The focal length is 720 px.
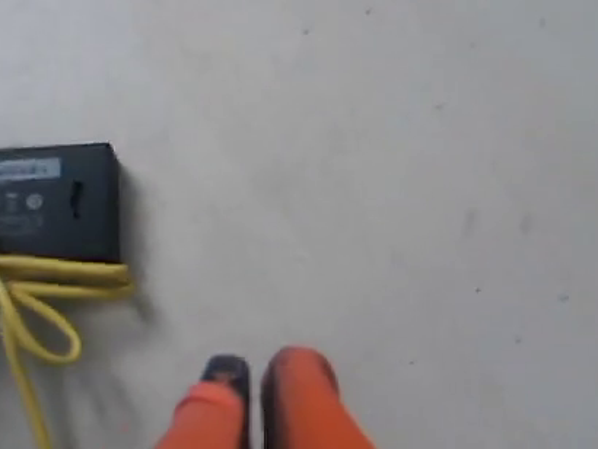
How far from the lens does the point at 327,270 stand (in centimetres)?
32.9

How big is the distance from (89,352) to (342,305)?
4.46 inches

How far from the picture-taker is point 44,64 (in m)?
0.345

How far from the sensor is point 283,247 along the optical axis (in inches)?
12.99

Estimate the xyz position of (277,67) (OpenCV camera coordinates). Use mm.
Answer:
(-10, -77, 352)

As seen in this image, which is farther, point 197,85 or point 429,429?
point 197,85

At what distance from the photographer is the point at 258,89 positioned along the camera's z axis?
34.8 cm

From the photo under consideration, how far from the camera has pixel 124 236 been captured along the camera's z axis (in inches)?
12.81

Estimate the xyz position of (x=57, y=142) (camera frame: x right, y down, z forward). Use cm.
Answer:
(-11.4, -3.9, 33.5)

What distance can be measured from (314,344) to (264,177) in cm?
8.1

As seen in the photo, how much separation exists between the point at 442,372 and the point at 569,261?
0.080 metres

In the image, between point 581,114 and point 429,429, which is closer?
point 429,429

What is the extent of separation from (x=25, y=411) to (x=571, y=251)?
0.831ft

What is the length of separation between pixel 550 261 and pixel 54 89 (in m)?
0.247

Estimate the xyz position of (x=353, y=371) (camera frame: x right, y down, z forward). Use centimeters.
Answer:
(2.4, 6.5, 31.9)

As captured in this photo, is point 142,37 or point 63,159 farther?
point 142,37

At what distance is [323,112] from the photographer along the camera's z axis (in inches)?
13.69

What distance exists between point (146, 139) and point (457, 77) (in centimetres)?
15.4

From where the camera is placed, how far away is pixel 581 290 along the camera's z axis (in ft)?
1.105

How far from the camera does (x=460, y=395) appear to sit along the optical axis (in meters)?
0.321

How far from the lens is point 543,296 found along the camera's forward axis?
1.098ft
